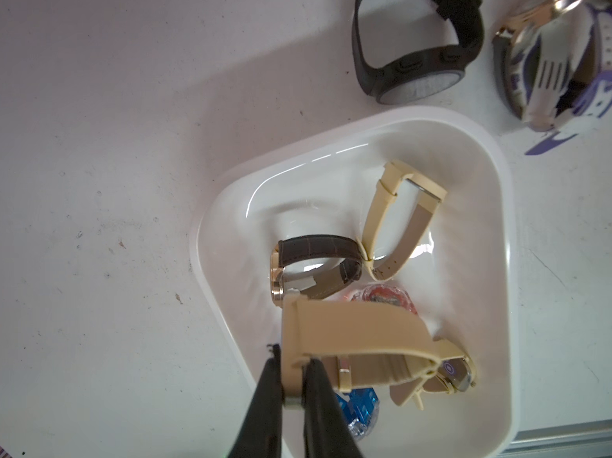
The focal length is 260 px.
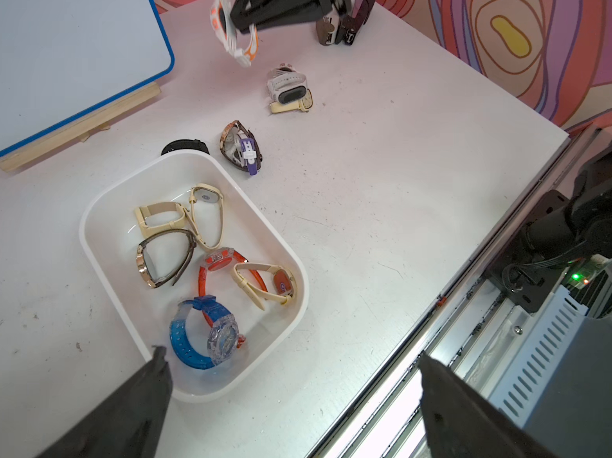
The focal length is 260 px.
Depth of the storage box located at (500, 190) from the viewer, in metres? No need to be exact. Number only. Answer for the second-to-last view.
0.13
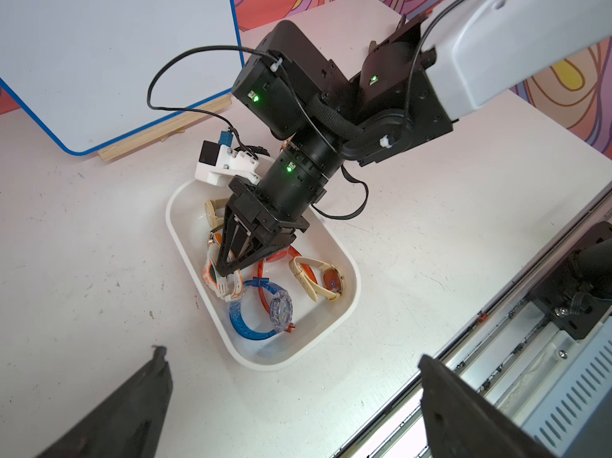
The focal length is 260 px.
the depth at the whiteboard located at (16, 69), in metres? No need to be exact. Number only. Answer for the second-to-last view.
0.28
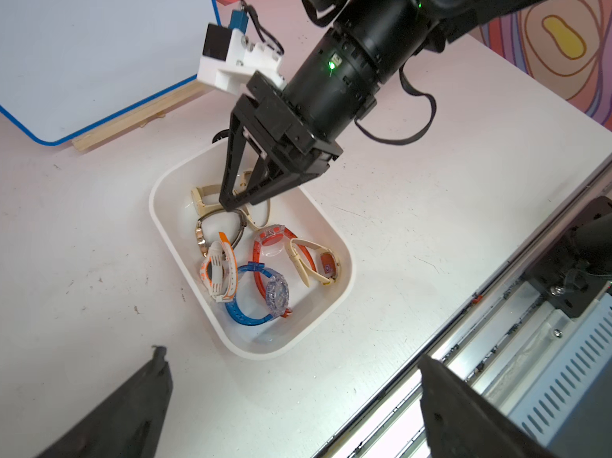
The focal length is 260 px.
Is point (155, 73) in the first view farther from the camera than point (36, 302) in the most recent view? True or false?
false
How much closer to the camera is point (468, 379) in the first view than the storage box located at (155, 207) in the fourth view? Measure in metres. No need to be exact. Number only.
0.09
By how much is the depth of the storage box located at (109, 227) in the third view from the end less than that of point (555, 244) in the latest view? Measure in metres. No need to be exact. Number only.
0.09
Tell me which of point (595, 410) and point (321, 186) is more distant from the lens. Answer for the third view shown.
point (595, 410)
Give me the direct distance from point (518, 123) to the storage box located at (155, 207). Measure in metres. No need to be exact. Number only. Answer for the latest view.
0.60
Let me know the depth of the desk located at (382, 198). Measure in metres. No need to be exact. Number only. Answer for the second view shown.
0.40
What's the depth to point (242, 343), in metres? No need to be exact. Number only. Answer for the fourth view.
0.29
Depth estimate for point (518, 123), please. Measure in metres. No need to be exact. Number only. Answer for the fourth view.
0.48
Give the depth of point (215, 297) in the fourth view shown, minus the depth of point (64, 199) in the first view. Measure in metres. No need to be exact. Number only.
0.10
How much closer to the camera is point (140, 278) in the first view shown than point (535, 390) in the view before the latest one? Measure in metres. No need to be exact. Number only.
0.11
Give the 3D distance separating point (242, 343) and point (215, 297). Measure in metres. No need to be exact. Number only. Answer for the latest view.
0.06
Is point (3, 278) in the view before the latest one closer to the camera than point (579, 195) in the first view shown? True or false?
false
